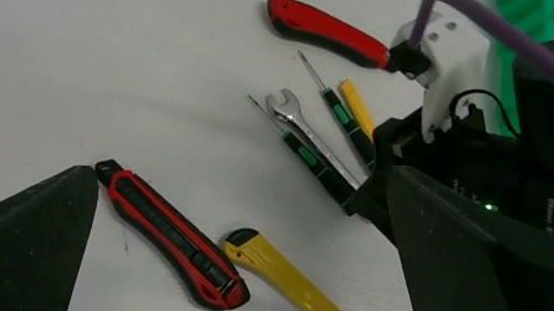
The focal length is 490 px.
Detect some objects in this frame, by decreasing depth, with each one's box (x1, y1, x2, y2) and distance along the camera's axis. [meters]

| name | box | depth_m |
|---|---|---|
| silver wrench | [266, 88, 361, 190] | 0.459 |
| red black utility knife | [96, 160, 250, 311] | 0.372 |

